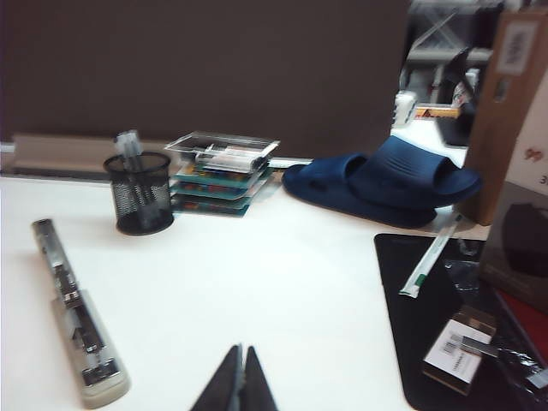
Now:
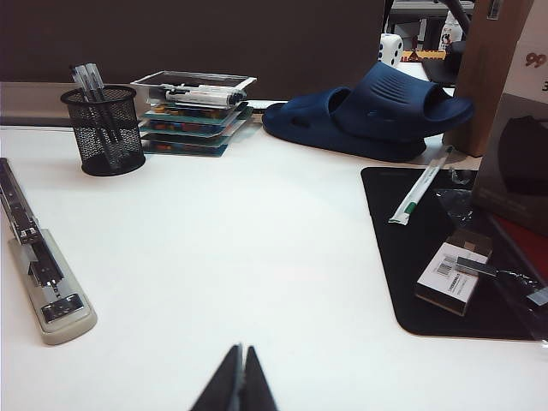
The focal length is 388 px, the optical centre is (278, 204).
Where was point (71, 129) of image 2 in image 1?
[108, 186]
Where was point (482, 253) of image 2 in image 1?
[486, 331]
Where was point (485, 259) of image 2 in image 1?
[489, 337]
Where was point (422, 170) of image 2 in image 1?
[432, 239]
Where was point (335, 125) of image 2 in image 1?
[350, 191]
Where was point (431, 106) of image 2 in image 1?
[441, 179]
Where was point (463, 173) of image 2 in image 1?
[471, 243]
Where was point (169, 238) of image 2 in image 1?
[195, 302]
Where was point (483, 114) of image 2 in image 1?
[491, 186]
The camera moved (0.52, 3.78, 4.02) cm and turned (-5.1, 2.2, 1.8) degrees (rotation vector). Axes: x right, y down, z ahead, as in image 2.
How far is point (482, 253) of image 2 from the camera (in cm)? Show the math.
Same point in image 1: (486, 331)
Lens distortion: small
Without the rotation = (486, 331) rotated by (5.1, -2.2, -1.8) degrees = (466, 286)
Disparity in y = 286 − 253 = 33 px
Pixels from centre = 286 − 204 = 82 px
Depth = (focal length × move down − pixels from centre × move ahead) / disparity = (388 × 3.78 − 82 × 4.02) / 33 = (1466.64 − 329.64) / 33 = 1137 / 33 = 34.5 cm
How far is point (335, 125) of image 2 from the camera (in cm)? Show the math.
Same point in image 1: (350, 191)
Lens distortion: small
Without the rotation = (350, 191) rotated by (5.1, -2.2, -1.8) degrees = (334, 154)
Disparity in y = 154 − 125 = 29 px
Pixels from centre = 154 − 204 = -50 px
Depth = (focal length × move down − pixels from centre × move ahead) / disparity = (388 × 3.78 − (-50) × 4.02) / 29 = (1466.64 − (-201)) / 29 = 1667.64 / 29 = 57.5 cm
